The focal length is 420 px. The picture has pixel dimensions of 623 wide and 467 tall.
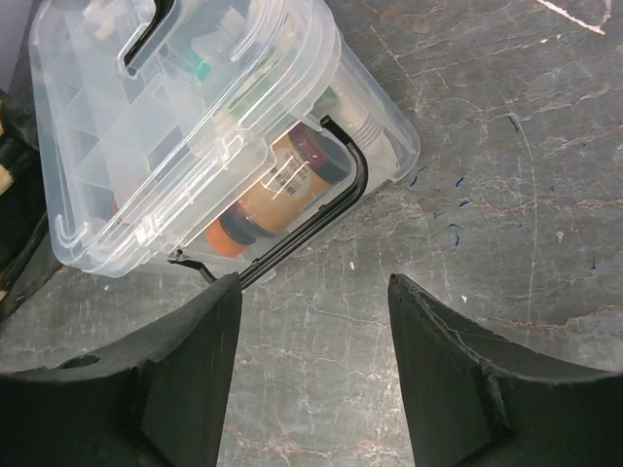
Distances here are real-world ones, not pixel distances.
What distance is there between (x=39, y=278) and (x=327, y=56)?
1.511 ft

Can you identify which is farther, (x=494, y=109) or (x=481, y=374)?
(x=494, y=109)

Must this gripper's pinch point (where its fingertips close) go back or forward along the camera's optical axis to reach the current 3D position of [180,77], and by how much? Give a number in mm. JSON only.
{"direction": "forward", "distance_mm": 39}

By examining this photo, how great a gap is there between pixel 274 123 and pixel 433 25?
17.4 centimetres

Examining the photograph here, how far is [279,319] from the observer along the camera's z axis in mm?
294

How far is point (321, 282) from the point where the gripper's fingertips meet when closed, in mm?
133

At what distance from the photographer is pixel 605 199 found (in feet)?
0.665

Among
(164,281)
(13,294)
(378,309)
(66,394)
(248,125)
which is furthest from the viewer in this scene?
(13,294)

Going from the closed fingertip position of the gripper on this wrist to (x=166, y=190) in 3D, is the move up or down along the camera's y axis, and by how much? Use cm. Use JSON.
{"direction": "up", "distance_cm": 3.6}

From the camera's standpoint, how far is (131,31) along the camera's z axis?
215mm

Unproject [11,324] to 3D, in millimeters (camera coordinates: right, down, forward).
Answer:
(-357, 108, 502)

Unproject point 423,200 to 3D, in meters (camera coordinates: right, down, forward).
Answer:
(0.068, -0.020, 0.253)

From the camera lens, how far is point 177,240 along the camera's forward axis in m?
0.183

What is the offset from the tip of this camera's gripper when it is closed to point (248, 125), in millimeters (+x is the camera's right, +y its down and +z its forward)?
(-24, -58, 9)

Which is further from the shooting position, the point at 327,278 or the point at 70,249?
the point at 327,278

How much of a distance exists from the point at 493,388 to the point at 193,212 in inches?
5.54

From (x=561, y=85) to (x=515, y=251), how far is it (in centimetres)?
9.3

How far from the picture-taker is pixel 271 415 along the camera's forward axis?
28.3 centimetres

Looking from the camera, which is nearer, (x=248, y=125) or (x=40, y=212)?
(x=248, y=125)

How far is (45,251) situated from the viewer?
47.6 cm

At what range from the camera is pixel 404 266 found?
25.2 cm

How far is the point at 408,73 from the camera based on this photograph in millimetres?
275

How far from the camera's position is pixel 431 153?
0.839 feet

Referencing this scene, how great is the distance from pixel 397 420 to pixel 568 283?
0.386ft

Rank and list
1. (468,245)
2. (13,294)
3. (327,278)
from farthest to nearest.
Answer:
(13,294) → (327,278) → (468,245)

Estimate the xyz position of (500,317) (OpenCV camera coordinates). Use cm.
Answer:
(9.9, 4.4, 21.8)

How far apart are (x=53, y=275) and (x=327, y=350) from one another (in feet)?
1.186
